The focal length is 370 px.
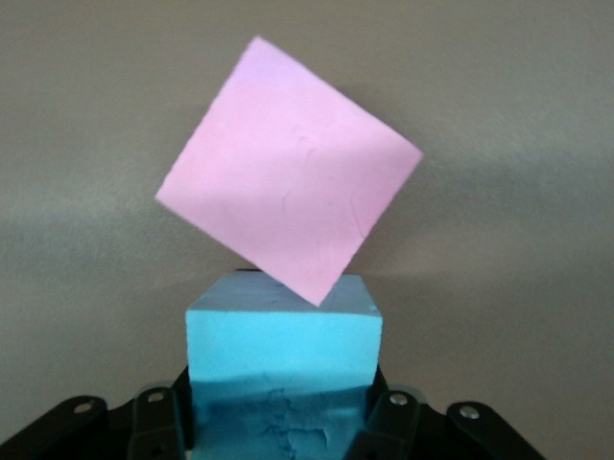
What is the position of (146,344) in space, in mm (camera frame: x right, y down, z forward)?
(-81, 55, 183)

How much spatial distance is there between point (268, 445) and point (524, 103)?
0.586ft

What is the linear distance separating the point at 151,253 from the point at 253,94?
103mm

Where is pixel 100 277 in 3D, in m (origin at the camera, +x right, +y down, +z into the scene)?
(-0.103, 0.021, 0.181)

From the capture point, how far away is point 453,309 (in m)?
0.179

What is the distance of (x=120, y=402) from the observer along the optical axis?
0.611 feet

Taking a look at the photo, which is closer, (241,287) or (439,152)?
(241,287)

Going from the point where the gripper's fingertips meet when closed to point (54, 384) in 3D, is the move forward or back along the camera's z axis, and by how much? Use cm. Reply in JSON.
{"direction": "forward", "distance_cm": 2.2}

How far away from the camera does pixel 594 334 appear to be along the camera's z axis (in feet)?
0.589

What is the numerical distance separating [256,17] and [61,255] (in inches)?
5.76

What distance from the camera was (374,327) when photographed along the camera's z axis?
4.51 inches

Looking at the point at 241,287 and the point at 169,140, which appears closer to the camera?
the point at 241,287

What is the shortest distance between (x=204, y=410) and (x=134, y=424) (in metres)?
0.026

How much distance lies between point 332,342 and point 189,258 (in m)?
0.094

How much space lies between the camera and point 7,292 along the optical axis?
0.597ft

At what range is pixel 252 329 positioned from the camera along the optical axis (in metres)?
0.113

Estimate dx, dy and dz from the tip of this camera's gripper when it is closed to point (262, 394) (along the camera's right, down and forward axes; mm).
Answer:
(-5, -12, -47)

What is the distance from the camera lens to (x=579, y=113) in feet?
0.558

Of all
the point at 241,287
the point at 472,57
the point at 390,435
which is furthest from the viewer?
the point at 472,57

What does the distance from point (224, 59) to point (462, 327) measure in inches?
6.69

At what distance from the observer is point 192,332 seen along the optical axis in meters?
0.113

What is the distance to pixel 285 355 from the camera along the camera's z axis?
0.115 metres

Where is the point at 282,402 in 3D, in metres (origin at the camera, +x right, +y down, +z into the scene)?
(-0.009, 0.054, 0.118)

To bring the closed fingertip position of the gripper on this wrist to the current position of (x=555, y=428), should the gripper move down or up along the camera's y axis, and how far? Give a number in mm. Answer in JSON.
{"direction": "down", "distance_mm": 35}

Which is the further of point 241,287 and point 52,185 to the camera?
point 52,185

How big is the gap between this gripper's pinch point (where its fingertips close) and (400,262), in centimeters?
7.4

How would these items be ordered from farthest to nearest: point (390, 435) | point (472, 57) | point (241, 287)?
point (472, 57) → point (241, 287) → point (390, 435)
